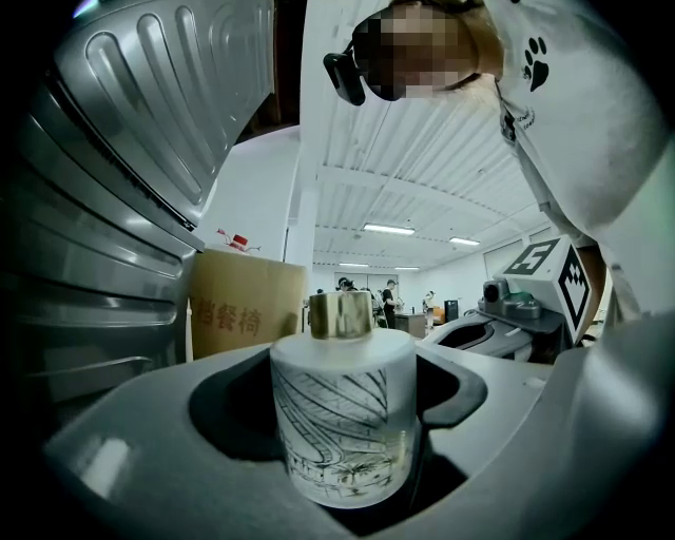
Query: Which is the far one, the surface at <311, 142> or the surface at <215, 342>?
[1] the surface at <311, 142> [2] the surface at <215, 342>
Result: [1]
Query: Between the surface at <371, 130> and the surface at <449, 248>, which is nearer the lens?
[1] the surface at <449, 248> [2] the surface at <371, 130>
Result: [2]
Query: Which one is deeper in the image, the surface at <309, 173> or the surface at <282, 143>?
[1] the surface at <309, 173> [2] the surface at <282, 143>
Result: [1]
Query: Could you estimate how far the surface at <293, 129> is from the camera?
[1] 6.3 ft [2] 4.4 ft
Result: [2]
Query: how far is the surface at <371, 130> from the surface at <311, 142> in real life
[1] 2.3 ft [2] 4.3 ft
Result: [1]
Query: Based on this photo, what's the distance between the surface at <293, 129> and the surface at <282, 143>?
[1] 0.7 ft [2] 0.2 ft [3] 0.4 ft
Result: [1]
